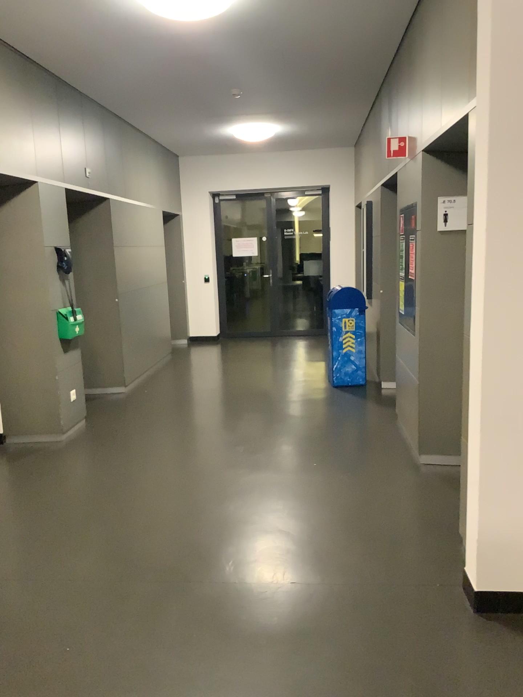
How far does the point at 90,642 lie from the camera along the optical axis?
2.29 metres

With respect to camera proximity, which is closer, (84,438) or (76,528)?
(76,528)

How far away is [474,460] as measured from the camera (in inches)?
91.0

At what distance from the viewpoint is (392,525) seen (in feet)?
10.3

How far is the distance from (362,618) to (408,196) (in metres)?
2.91

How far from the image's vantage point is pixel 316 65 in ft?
15.5

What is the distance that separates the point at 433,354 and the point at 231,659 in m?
2.41

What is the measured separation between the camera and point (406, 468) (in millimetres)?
3916

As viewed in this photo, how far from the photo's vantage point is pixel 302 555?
287 centimetres

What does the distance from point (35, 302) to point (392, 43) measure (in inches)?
131

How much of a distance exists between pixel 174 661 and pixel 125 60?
405cm

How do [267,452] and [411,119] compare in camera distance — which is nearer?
[411,119]

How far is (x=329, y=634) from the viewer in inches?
89.6

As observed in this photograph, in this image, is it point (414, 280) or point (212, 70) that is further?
point (212, 70)

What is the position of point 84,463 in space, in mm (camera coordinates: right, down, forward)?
(-1272, 883, 4199)

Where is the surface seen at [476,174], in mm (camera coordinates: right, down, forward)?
(798, -614, 2141)

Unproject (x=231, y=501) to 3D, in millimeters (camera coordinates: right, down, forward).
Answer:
(-175, 971, 3518)

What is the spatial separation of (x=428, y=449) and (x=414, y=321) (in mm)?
886

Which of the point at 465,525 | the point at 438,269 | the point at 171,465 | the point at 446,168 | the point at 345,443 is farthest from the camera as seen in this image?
the point at 345,443

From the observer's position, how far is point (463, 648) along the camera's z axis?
7.16 feet

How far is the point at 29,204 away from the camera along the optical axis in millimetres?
4496

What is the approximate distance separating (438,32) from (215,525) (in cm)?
288

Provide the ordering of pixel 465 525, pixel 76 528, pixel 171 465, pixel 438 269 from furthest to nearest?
1. pixel 171 465
2. pixel 438 269
3. pixel 76 528
4. pixel 465 525
